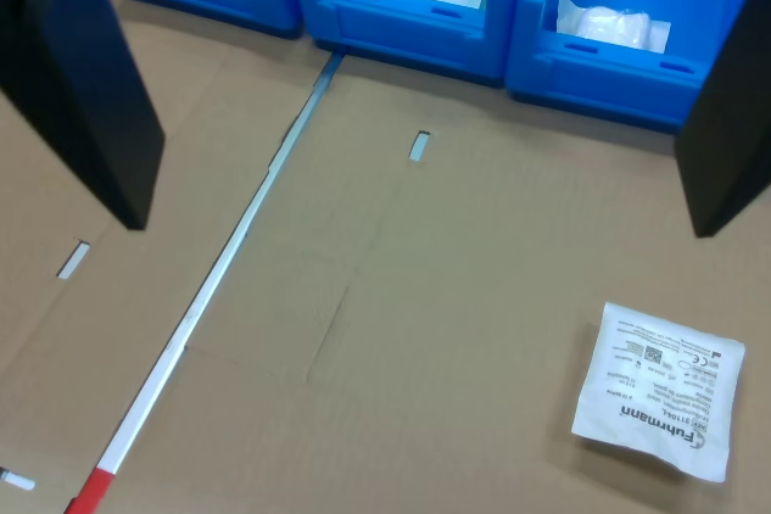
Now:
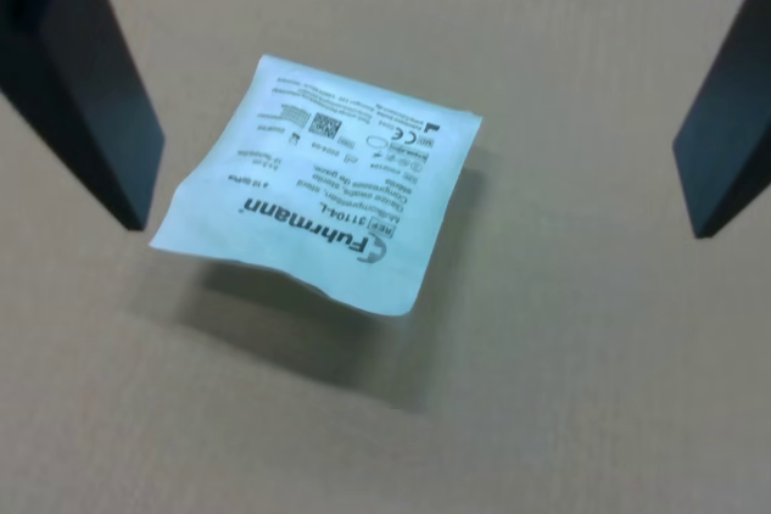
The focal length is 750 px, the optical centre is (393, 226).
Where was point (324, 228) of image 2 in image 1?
[667, 425]
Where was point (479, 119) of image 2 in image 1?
[743, 347]
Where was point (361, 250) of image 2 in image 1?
[691, 440]
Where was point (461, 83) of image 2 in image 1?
[716, 305]
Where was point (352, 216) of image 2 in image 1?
[681, 417]
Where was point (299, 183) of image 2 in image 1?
[648, 396]
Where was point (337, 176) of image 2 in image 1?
[667, 389]
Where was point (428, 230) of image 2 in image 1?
[725, 427]
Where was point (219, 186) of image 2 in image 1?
[603, 397]
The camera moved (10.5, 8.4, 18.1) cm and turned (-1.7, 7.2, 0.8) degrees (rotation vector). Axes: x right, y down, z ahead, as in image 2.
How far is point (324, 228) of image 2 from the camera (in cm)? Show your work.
In image 1: (667, 425)
Lens distortion: small
With the camera's turn undone = (667, 425) rotated by (1.7, -7.2, -0.8) degrees = (565, 392)
Parallax in x = 565 - 324 = 241 px
Pixels from centre = 565 - 393 = 172 px
Depth = (focal length * move right - pixels from centre * move ahead) / parallax = (750 * 10.5 - 172 * 18.1) / 241 = (7875 - 3113.2) / 241 = 4761.8 / 241 = 19.8 cm
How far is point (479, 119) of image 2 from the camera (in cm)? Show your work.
In image 1: (743, 347)
Lens distortion: small
With the camera's turn undone = (743, 347) rotated by (1.7, -7.2, -0.8) degrees = (634, 315)
Parallax in y = 315 - 119 = 196 px
Pixels from centre = 315 - 226 = 89 px
Depth = (focal length * move down - pixels from centre * move ahead) / parallax = (750 * 8.4 - 89 * 18.1) / 196 = (6300 - 1610.9) / 196 = 4689.1 / 196 = 23.9 cm
